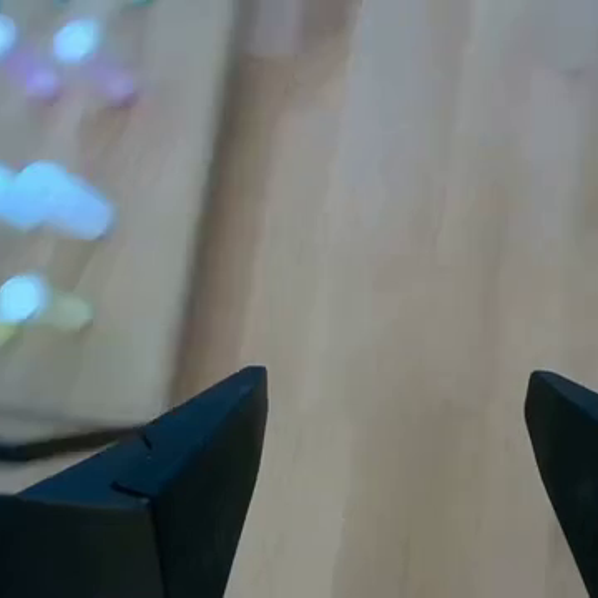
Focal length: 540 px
If you were moving the white cap seen at (x=77, y=39) instead, would you move it left or right, as the camera sees it, to put it dead centre?
Answer: right
Gust hitting the white cap seen at (x=77, y=39) on its outward-facing side: would it move right or left in the photo?
Answer: right
